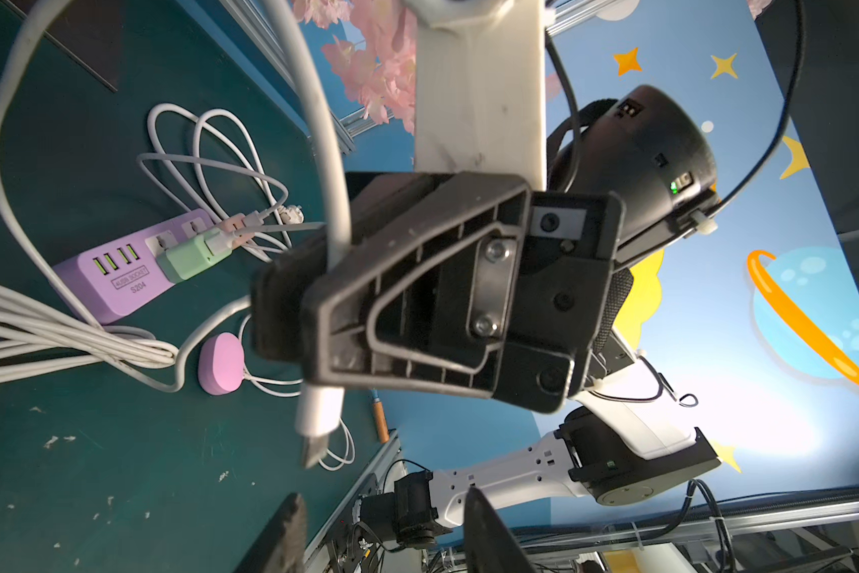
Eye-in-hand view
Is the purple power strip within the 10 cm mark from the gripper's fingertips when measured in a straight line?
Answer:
No.
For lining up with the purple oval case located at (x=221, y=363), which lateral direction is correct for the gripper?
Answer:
left
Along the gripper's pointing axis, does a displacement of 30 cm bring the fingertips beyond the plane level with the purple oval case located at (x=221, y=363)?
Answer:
Yes.
